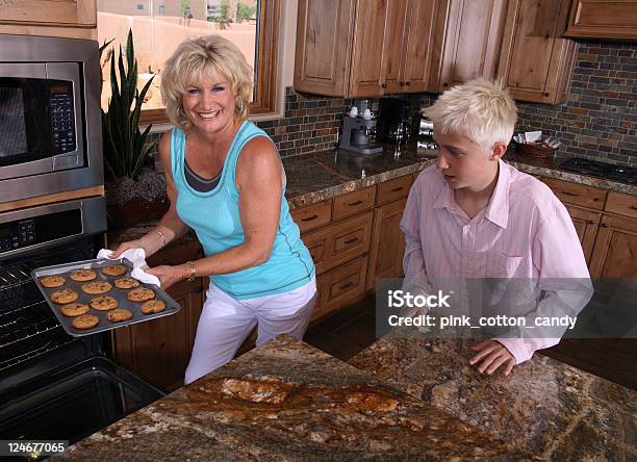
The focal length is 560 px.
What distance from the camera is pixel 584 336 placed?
3467mm

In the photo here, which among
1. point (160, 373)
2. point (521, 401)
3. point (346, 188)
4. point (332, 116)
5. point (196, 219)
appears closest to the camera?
point (521, 401)

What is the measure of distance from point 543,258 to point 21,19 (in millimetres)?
1418

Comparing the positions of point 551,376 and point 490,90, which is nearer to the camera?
point 551,376

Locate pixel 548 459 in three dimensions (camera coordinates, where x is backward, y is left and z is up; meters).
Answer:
(-0.94, -0.39, -0.38)

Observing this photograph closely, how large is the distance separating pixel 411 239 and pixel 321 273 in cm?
143

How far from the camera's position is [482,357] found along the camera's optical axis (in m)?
1.22

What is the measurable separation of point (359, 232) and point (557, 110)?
1.97m

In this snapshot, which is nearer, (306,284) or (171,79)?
(171,79)

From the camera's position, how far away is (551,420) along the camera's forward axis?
1045 mm

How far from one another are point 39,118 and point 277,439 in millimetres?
1068

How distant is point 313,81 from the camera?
3.45 m

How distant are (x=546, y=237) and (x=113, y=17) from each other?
2.10 m

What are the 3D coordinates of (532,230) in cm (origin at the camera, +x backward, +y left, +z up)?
(-147, -56, 0)

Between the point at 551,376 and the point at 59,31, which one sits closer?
the point at 551,376

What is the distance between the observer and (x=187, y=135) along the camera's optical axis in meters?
1.75

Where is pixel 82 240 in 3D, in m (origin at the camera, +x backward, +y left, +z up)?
(-1.68, 0.71, -0.03)

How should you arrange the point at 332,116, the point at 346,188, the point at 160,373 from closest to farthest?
the point at 160,373
the point at 346,188
the point at 332,116

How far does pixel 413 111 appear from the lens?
4.57 m

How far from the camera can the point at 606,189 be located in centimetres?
354

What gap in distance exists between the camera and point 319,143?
381 centimetres

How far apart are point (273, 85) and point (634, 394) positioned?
2.75m

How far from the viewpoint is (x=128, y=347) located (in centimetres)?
212
